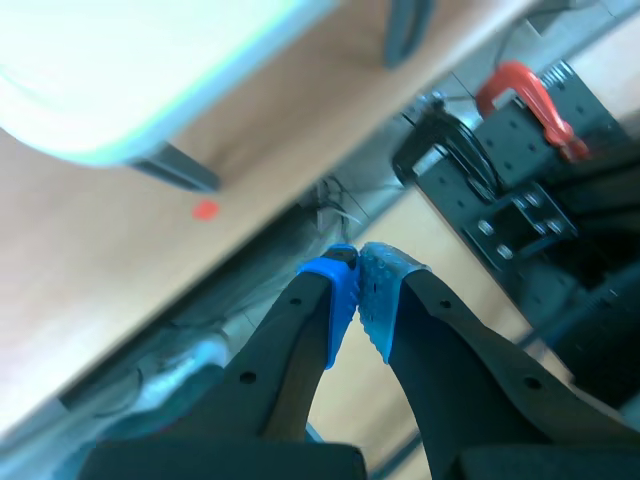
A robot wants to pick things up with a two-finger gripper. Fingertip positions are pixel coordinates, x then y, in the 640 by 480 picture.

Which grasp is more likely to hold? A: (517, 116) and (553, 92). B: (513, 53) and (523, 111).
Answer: A

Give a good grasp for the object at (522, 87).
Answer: [[519, 116], [551, 92]]

